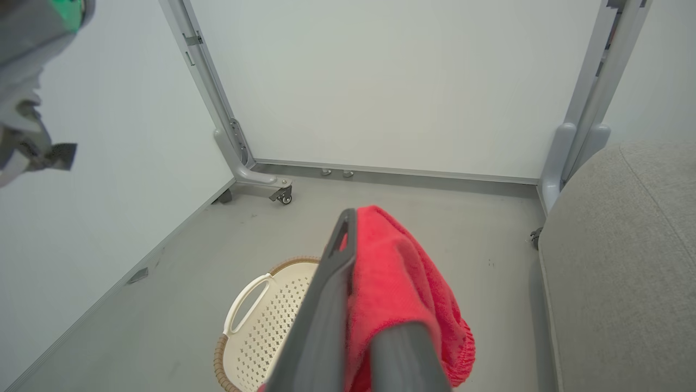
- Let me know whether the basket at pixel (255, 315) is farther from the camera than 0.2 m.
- Yes
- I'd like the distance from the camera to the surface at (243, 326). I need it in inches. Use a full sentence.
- In this image, the depth of the surface at (243, 326) is roughly 16.4 in.
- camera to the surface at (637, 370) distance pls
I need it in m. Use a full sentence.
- Looking through the camera, the surface at (637, 370) is about 0.200 m away.
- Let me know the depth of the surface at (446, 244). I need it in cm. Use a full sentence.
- From the viewpoint of this photo, the surface at (446, 244) is 64.5 cm away.
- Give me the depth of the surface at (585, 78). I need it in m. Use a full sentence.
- In camera coordinates, the surface at (585, 78) has a depth of 0.517 m.
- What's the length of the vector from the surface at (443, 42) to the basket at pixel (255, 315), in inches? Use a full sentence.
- Between the surface at (443, 42) and the basket at pixel (255, 315), the distance is 25.6 in.
